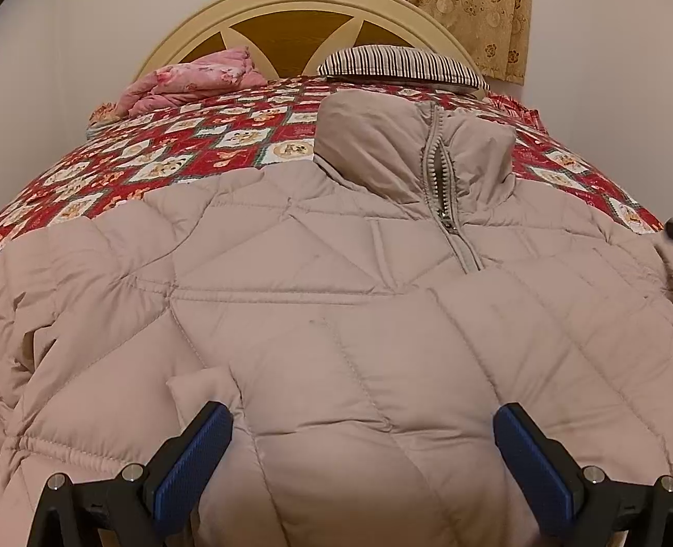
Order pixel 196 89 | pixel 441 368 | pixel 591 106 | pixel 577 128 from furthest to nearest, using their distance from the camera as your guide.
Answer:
pixel 577 128
pixel 591 106
pixel 196 89
pixel 441 368

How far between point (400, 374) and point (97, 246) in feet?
0.55

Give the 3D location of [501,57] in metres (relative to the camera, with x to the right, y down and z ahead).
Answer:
(0.736, -1.064, 1.100)

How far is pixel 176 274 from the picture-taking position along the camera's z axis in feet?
0.46

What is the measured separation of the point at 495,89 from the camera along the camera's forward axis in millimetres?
1247

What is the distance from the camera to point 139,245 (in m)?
0.15

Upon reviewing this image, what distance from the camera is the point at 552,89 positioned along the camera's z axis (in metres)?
1.18

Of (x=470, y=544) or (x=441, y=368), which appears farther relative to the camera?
(x=441, y=368)

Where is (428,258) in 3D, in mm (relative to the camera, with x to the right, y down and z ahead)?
(49, -9, 166)

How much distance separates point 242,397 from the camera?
99mm

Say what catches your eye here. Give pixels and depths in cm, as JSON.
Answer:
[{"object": "beige puffer jacket", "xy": [358, 319], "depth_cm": 11.8}]

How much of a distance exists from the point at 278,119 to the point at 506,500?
22.23 inches

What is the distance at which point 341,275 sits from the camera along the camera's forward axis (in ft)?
0.48

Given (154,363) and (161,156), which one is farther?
(161,156)

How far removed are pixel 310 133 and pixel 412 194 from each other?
26.8cm

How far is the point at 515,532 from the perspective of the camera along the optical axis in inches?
2.30

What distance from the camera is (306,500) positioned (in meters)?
0.07

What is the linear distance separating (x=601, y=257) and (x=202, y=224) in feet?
0.83
